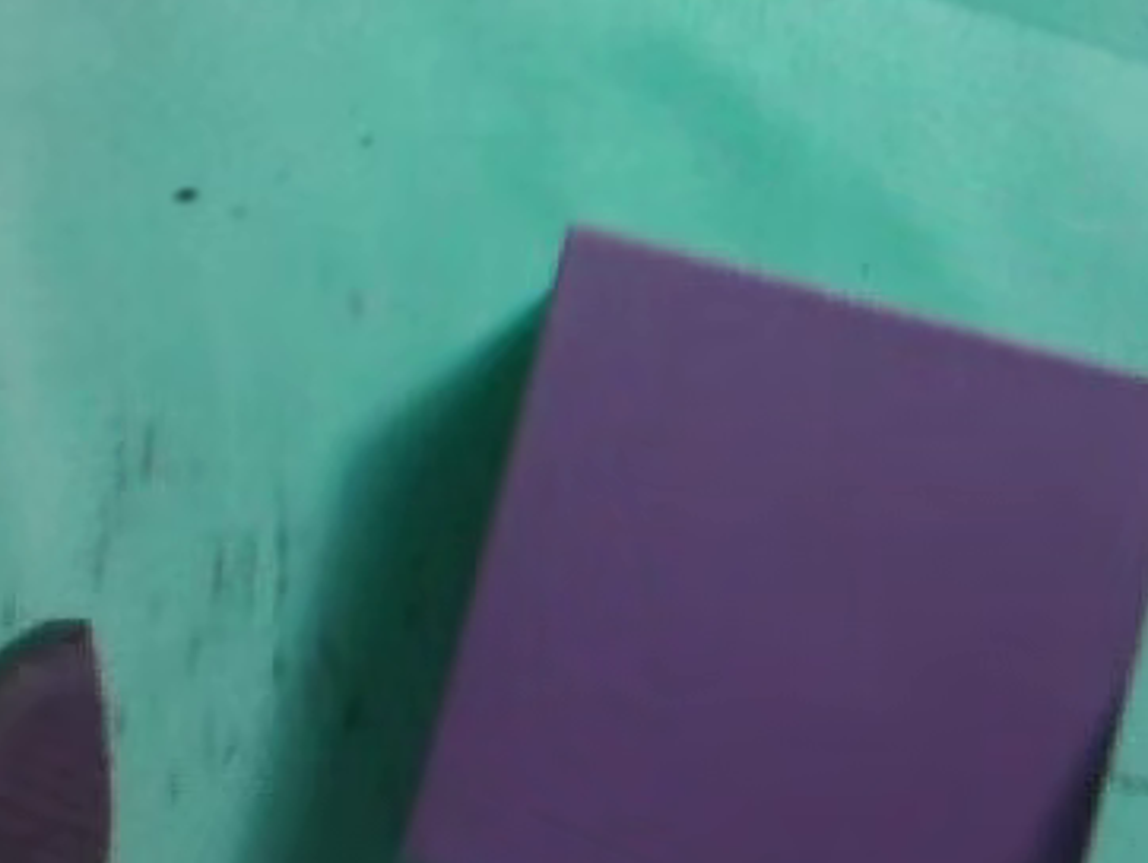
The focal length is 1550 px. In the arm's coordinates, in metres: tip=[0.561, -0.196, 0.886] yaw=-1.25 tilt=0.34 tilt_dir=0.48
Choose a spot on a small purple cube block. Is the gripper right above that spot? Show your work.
Small purple cube block: at (803, 661)
Spot straight below the gripper: (676, 558)
Offset right in the image ≈ 0.011 m
Offset up in the image ≈ -0.009 m
Image right, in the arm's axes = (cos(yaw), sin(yaw)) = (cos(-1.25), sin(-1.25)) = (0.315, -0.949)
Image up, in the arm's axes = (-sin(yaw), cos(yaw)) = (0.949, 0.315)
Move = offset right · image right + offset up · image up = 0.011 · (0.315, -0.949) + (-0.009) · (0.949, 0.315) = (-0.005, -0.013) m
Target = tip + move = (0.561, -0.196) + (-0.005, -0.013) = (0.556, -0.209) m
Distance to move = √((-0.005)² + (-0.013)²) = 0.014 m
Lined up (within 0.02 m)? 0.014 < 0.02, so yes
